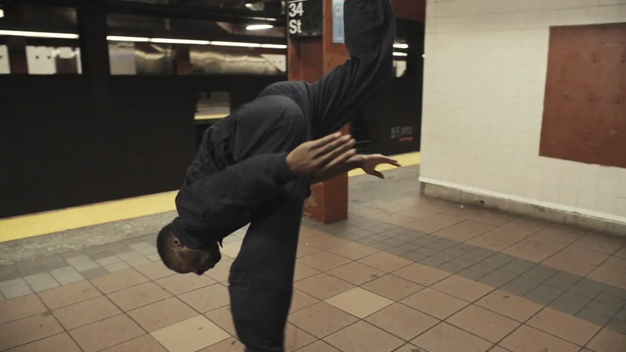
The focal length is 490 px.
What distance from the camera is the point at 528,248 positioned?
4895mm

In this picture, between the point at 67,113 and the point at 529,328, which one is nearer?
the point at 529,328

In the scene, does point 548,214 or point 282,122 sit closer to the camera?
point 282,122

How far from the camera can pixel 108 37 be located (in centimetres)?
618

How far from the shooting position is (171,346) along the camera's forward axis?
124 inches

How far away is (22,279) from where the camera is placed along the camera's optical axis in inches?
164

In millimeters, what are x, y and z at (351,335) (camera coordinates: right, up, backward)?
(254, -1053, -3260)

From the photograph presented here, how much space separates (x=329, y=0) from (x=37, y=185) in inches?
160

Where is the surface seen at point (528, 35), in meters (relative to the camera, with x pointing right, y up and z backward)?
(2.41, 1.58, -5.52)

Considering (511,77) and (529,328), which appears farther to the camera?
(511,77)

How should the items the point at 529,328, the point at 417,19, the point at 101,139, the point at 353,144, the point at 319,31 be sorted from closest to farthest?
the point at 353,144 < the point at 529,328 < the point at 319,31 < the point at 101,139 < the point at 417,19

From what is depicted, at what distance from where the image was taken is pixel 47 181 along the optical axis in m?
5.97

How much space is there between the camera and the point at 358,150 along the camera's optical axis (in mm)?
8914

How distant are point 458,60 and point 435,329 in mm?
3972

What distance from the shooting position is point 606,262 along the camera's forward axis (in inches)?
178

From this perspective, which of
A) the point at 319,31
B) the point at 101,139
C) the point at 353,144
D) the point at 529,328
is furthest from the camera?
the point at 101,139

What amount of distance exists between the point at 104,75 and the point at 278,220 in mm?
5224

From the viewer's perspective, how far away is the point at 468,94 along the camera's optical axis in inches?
245

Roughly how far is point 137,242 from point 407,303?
2.90m

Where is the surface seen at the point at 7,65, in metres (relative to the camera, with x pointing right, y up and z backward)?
(-3.41, 1.24, -5.51)

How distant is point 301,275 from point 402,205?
8.65ft

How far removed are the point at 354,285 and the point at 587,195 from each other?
3042 millimetres

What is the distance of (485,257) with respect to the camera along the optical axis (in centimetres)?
465
